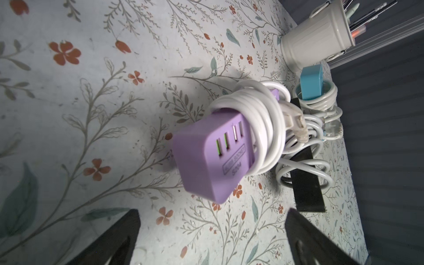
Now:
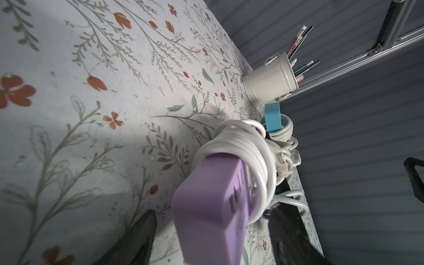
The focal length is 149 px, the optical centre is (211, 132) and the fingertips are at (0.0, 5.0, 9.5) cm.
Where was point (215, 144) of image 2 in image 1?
[220, 100]
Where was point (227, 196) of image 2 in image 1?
[213, 138]
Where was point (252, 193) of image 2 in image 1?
[254, 149]
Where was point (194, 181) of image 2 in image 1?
[192, 128]
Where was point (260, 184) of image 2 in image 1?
[258, 140]
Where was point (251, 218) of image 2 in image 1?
[250, 170]
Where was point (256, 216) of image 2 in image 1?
[254, 169]
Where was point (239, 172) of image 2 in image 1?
[236, 124]
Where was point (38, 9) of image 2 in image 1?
out of view
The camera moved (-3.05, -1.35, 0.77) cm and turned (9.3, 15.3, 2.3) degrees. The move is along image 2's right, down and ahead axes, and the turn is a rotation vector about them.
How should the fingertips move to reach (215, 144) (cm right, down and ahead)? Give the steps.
Same point in image 1: (220, 100)
Lens distortion: small
With the camera's turn undone = (220, 100) rotated by (-9.3, -15.3, -2.3) degrees = (179, 125)
Shift in x = 179 − 215 = -36 px
Pixels from centre = 179 − 211 = -32 px
Depth = (focal length × move right − pixels from centre × move ahead) / shift = (149 × (-3.05) − (-32) × 0.77) / (-36) = (-454.45 − (-24.64)) / (-36) = -429.81 / (-36) = 11.9 cm
Right of the camera = (x − centre x) × depth / focal length = (215 − 211) × 11.9 / 149 = 0.3 cm
Down from the camera = (y − centre y) × depth / focal length = (144 − 132) × 11.9 / 149 = 1.0 cm
From the fingertips = (right, down, depth) − fingertips = (0.3, 1.0, 11.9) − (0.0, 5.0, 9.5) = (0.3, -4.0, 2.4) cm
Between the fingers? no
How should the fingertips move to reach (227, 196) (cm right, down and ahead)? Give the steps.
Same point in image 1: (213, 138)
Lens distortion: small
With the camera's turn undone = (213, 138) rotated by (-9.3, -15.3, -2.3) degrees = (173, 164)
Shift in x = 173 − 227 = -54 px
Pixels from centre = 173 − 211 = -38 px
Depth = (focal length × move right − pixels from centre × move ahead) / shift = (149 × (-3.05) − (-38) × 0.77) / (-54) = (-454.45 − (-29.26)) / (-54) = -425.19 / (-54) = 7.9 cm
Right of the camera ≈ 0.9 cm
Down from the camera ≈ 3.2 cm
From the fingertips = (right, down, depth) − fingertips = (0.9, 3.2, 7.9) − (0.0, 5.0, 9.5) = (0.9, -1.8, -1.6) cm
Between the fingers? no
